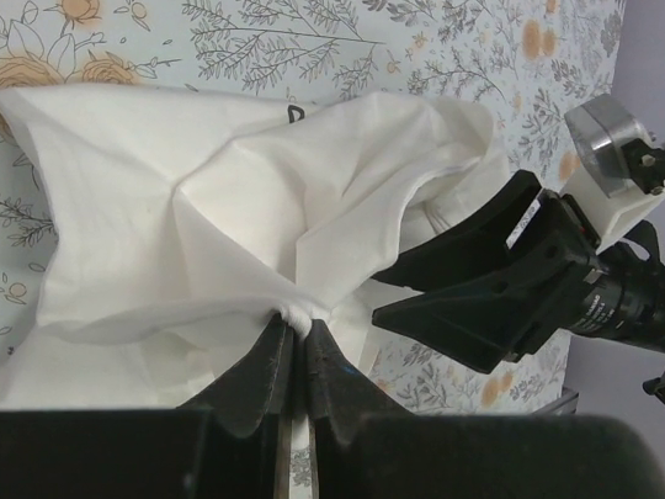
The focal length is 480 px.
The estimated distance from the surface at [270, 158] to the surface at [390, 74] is 15.5 centimeters.
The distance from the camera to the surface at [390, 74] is 39.2 centimeters.
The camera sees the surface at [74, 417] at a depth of 3.3 centimeters.
